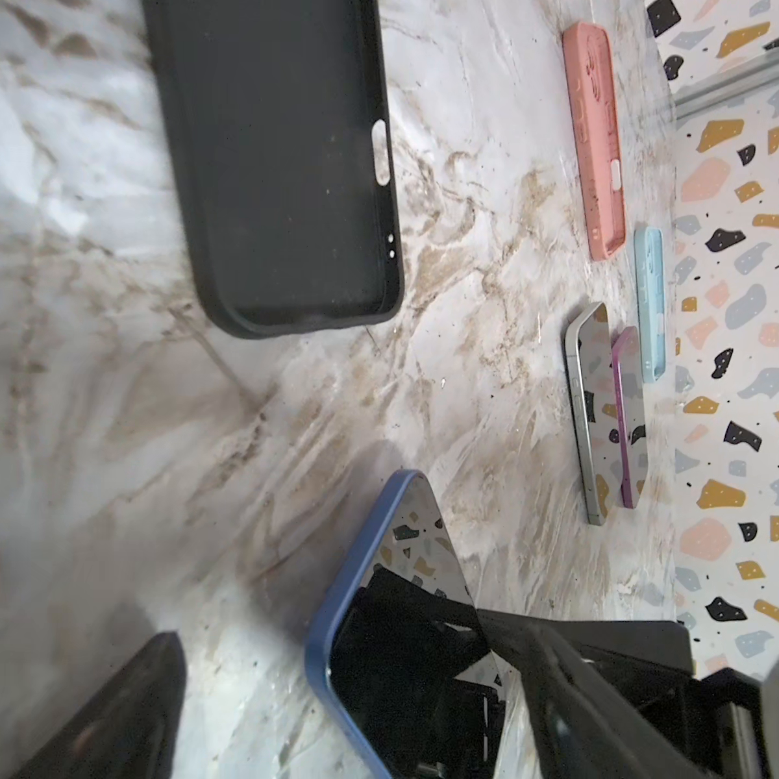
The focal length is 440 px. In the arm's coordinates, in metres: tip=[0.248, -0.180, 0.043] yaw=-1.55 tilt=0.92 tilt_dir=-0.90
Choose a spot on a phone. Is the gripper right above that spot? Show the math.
Phone: at (586, 342)
Spot straight below the gripper: (253, 614)
Error right in the image ≈ 0.249 m
Error up in the image ≈ 0.100 m
Image right, in the arm's axes = (cos(yaw), sin(yaw)) = (cos(-1.55), sin(-1.55)) = (0.021, -1.000)
Image up, in the arm's axes = (-sin(yaw), cos(yaw)) = (1.000, 0.021)
Move = error right × image right + error up × image up = 0.249 × (0.021, -1.000) + 0.100 × (1.000, 0.021) = (0.105, -0.247) m
Target = tip + move = (0.248, -0.180) + (0.105, -0.247) = (0.353, -0.427) m
Length of the move = √(0.105² + (-0.247)²) = 0.268 m
Lined up (within 0.02 m)? 0.268 ≥ 0.02, so no
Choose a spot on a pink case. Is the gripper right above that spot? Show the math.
Pink case: at (586, 44)
Spot straight below the gripper: (253, 614)
Error right in the image ≈ 0.270 m
Error up in the image ≈ 0.306 m
Image right, in the arm's axes = (cos(yaw), sin(yaw)) = (cos(-1.55), sin(-1.55)) = (0.021, -1.000)
Image up, in the arm's axes = (-sin(yaw), cos(yaw)) = (1.000, 0.021)
Move = error right × image right + error up × image up = 0.270 × (0.021, -1.000) + 0.306 × (1.000, 0.021) = (0.312, -0.264) m
Target = tip + move = (0.248, -0.180) + (0.312, -0.264) = (0.560, -0.444) m
Length of the move = √(0.312² + (-0.264)²) = 0.409 m
Lined up (within 0.02 m)? 0.409 ≥ 0.02, so no
